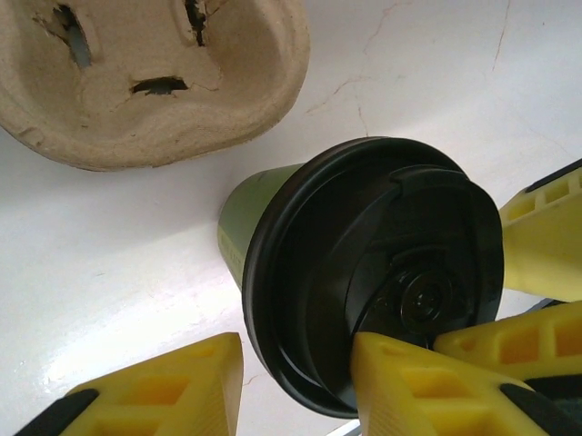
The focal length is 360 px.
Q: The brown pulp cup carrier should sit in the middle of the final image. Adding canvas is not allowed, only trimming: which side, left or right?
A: Right.
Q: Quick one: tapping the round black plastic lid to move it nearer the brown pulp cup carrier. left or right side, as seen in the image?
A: Right.
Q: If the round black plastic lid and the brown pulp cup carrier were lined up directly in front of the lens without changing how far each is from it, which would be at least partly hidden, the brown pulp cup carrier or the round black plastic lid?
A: The brown pulp cup carrier.
